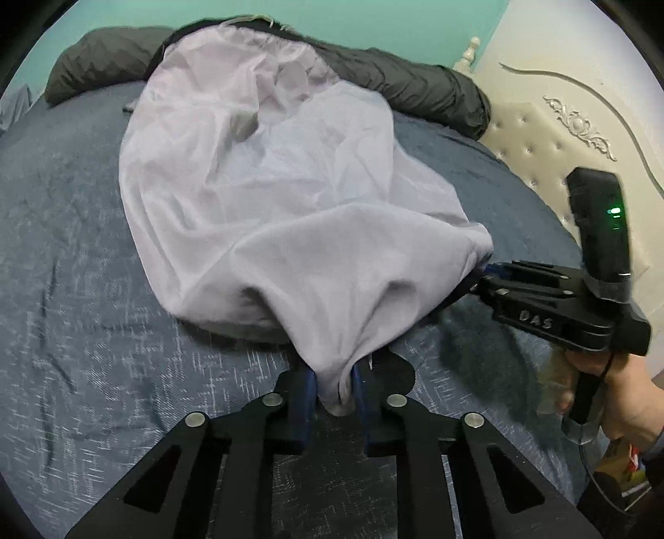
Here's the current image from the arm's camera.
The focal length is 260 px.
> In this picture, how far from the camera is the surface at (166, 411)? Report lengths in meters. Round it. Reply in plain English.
Measured from the camera, the surface at (166, 411) is 0.11m away.
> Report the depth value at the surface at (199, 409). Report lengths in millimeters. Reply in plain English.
The distance from the camera to the surface at (199, 409) is 124mm.
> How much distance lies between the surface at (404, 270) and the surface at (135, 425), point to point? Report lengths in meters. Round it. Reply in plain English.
Measured point to point, the surface at (404, 270) and the surface at (135, 425) are 0.18m apart.
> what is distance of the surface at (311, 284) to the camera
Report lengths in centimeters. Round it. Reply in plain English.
The distance between the lens and the surface at (311, 284) is 12cm.
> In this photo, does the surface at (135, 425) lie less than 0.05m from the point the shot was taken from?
no
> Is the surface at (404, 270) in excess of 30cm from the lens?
no
